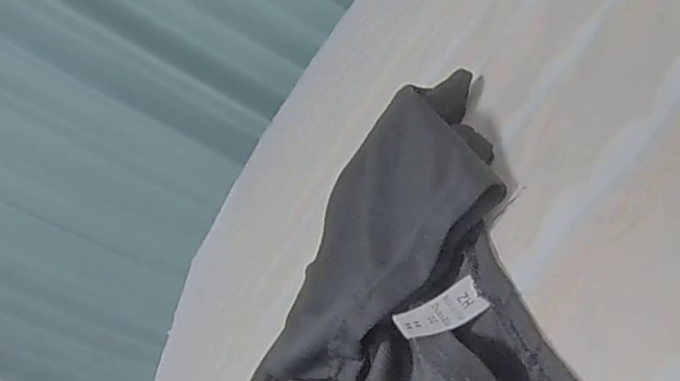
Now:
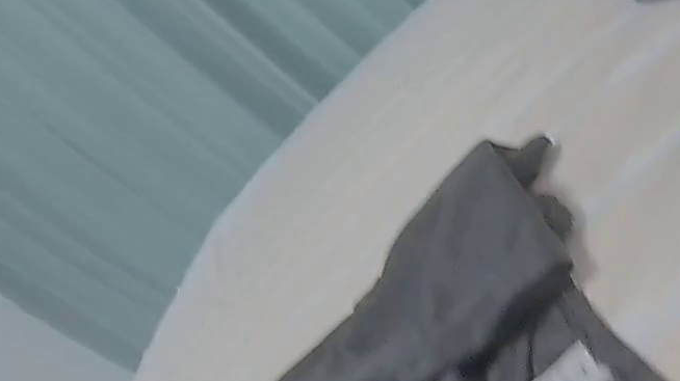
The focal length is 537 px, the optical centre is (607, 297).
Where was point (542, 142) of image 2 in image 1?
[463, 77]
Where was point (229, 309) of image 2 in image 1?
[213, 331]
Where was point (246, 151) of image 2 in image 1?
[212, 184]
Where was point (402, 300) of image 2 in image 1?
[347, 254]
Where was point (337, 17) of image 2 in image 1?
[279, 38]
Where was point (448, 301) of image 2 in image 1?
[387, 240]
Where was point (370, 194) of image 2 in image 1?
[322, 182]
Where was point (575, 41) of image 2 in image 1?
out of view
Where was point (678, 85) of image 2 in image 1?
out of view
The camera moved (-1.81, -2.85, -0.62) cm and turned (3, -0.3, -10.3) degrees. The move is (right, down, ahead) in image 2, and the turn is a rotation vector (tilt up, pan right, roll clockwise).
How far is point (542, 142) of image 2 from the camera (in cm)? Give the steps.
Same point in image 1: (463, 77)
Lens distortion: too large to triangulate
Depth by eye ≈ 26.6 cm
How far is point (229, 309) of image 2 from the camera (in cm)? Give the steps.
Same point in image 1: (213, 331)
Lens distortion: too large to triangulate
Depth by eye ≈ 55.3 cm
